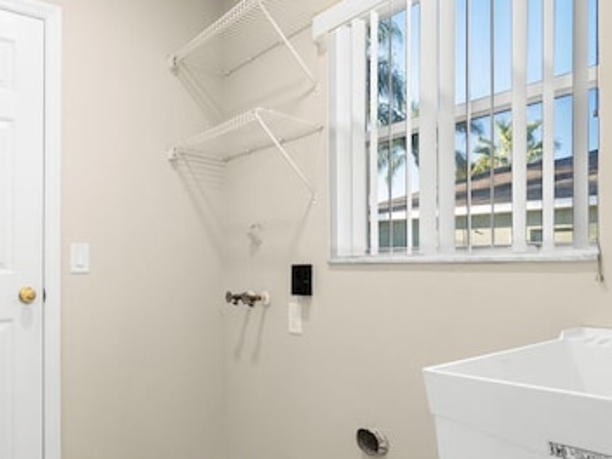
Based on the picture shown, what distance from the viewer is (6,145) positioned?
1890 millimetres

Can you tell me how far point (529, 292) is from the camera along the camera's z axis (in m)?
1.41

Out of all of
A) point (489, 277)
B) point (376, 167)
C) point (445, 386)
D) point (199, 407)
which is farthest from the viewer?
point (199, 407)

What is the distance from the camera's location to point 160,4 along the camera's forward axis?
2.40m

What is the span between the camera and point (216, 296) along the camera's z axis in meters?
2.48

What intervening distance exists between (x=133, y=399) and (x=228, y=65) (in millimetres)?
1647

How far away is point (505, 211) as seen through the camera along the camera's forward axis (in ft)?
4.93

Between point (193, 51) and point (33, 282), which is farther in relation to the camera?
point (193, 51)

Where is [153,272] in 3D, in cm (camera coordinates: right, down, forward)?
(-70, 20, 227)

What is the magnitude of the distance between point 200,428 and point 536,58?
6.52ft

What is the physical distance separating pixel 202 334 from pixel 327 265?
32.4 inches

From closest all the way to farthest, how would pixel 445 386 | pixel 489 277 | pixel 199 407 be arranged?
pixel 445 386 < pixel 489 277 < pixel 199 407

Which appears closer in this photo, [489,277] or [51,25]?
[489,277]

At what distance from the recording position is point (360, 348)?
182 centimetres

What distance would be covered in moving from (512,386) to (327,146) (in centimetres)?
129

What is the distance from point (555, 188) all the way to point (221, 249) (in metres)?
1.53

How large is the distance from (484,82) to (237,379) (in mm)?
1607

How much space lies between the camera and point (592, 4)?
139 centimetres

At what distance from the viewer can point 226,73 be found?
8.46 feet

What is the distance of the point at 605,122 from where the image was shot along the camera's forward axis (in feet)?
4.30

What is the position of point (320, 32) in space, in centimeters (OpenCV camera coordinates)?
(4, -74, 203)

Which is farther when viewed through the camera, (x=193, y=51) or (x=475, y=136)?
(x=193, y=51)

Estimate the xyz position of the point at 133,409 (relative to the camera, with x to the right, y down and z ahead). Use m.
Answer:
(-0.77, 0.80, 2.15)
